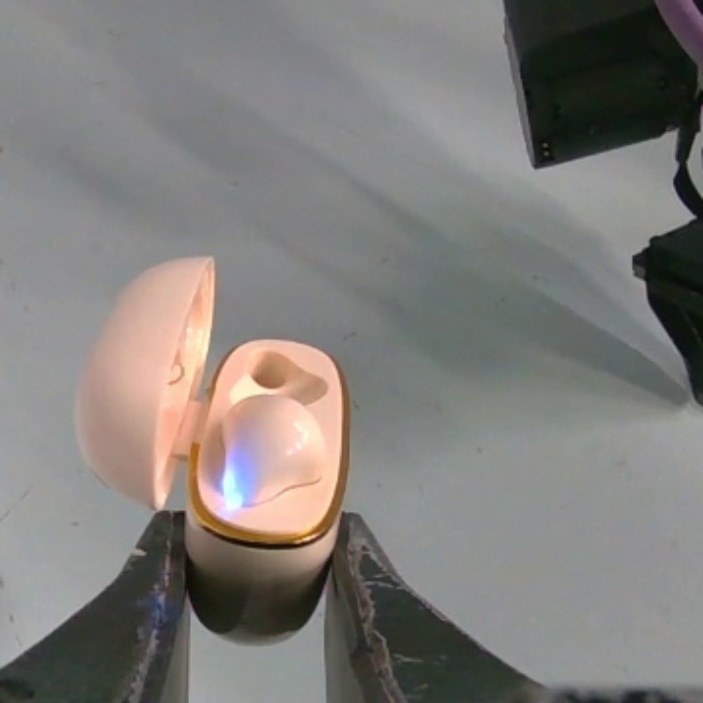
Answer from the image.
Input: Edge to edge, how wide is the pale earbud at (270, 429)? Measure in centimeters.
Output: 1.3 cm
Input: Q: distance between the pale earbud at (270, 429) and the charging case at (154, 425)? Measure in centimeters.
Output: 1.6 cm
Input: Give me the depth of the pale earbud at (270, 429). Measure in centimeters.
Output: 11.3 cm
